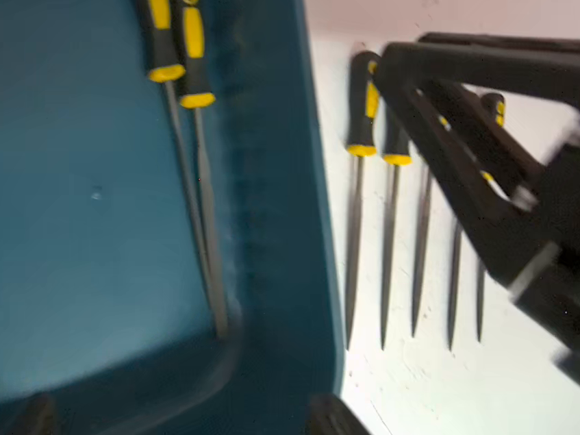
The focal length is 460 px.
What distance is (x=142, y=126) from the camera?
0.693ft

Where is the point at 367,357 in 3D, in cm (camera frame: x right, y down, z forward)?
(4.5, 8.2, 32.8)

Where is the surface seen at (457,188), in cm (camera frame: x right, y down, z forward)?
(5.1, -1.0, 16.5)

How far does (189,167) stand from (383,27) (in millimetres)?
171

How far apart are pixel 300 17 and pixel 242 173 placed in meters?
0.077

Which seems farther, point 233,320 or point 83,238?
point 233,320

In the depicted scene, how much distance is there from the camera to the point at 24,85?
17.4cm

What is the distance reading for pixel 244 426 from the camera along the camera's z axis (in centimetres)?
22.4

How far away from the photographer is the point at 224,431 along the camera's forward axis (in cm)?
22.2

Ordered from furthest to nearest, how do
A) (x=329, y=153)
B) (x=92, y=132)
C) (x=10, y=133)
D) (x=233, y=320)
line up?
(x=329, y=153)
(x=233, y=320)
(x=92, y=132)
(x=10, y=133)

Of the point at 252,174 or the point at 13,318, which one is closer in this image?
the point at 13,318

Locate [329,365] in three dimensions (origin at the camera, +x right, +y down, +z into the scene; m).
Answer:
(0.014, 0.058, 0.216)

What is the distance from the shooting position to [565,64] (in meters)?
0.148

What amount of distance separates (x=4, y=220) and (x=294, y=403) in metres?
0.149

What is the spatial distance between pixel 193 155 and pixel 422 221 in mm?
188

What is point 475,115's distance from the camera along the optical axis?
18.0 centimetres

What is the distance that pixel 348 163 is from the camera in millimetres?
306

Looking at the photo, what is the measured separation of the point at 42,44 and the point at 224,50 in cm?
8.8

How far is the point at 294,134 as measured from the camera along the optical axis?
20.5 cm

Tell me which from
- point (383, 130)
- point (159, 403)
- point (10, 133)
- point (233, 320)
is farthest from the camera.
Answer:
point (383, 130)

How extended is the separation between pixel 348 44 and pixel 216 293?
16.8 cm

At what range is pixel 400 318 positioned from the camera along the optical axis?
1.137 feet

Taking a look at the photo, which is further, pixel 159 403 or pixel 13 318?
pixel 159 403
